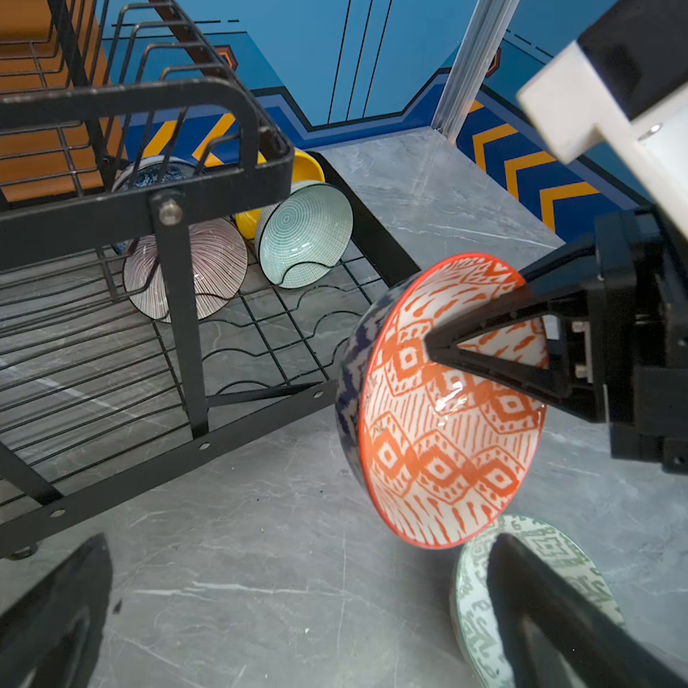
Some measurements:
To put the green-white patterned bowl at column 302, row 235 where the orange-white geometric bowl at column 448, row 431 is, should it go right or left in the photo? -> right
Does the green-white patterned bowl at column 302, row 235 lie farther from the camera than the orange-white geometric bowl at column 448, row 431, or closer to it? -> farther
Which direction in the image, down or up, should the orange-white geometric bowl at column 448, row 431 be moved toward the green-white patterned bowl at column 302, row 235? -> up
